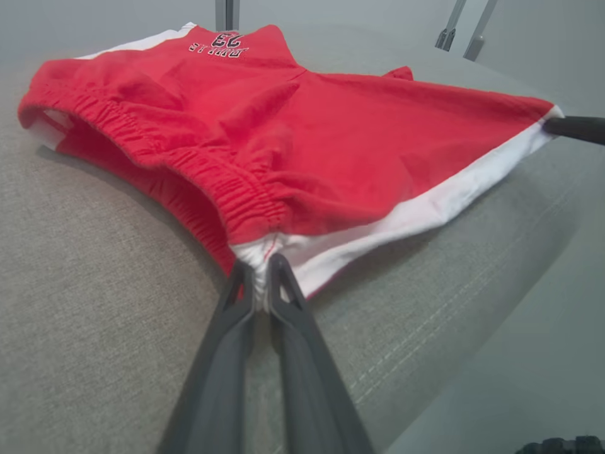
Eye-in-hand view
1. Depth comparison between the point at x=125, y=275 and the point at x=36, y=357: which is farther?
point at x=125, y=275
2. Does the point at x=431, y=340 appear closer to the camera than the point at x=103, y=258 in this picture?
No.
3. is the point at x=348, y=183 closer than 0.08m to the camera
No.
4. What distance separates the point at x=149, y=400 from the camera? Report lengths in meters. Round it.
0.11
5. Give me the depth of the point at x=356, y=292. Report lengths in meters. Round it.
0.16
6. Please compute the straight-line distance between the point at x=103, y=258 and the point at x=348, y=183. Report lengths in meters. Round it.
0.14
